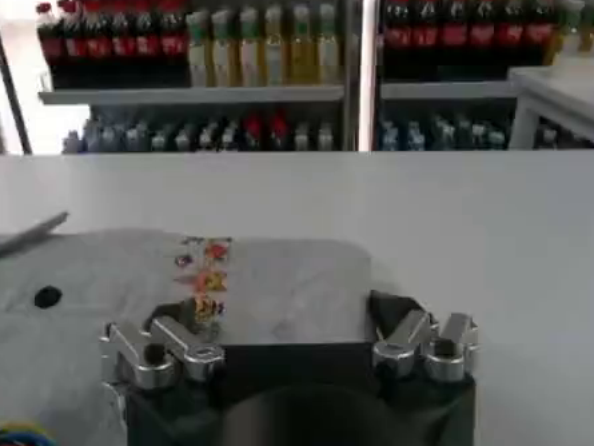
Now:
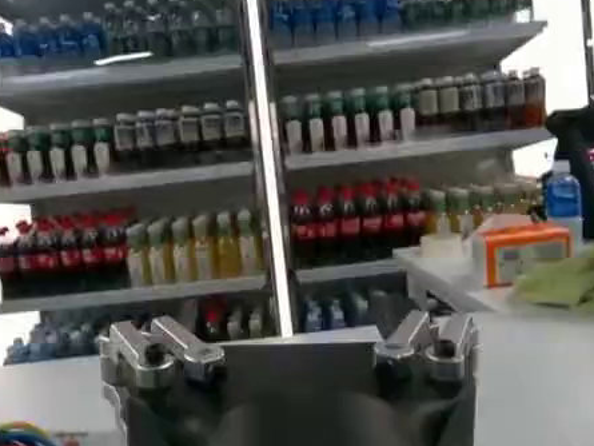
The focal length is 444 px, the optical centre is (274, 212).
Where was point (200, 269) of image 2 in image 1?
[271, 71]
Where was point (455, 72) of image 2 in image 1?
out of view
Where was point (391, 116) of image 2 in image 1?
out of view
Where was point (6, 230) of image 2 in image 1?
[48, 7]
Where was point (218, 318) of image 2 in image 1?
[285, 129]
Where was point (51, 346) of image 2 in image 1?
[107, 142]
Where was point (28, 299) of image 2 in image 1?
[79, 91]
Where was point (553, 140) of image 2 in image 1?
out of view
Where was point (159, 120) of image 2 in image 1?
out of view
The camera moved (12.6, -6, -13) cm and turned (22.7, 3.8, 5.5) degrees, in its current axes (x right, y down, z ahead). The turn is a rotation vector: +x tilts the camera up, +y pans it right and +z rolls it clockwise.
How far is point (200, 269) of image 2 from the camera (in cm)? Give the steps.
In image 1: (271, 71)
Lens distortion: small
Without the rotation = (271, 71) rotated by (-22.7, -3.8, -5.5) degrees = (237, 253)
Disparity in x = 237 − 200 = 37 px
Pixels from centre = 237 − 274 = -37 px
Depth = (focal length × move right − pixels from centre × move ahead) ÷ disparity = (444 × 12.6 − (-37) × (-13)) ÷ 37 = (5594.4 − 481) ÷ 37 = 5113.4 ÷ 37 = 138.2 cm
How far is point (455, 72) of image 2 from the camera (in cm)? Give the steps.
In image 1: out of view, so can't triangulate
Depth by eye ≈ 164.0 cm
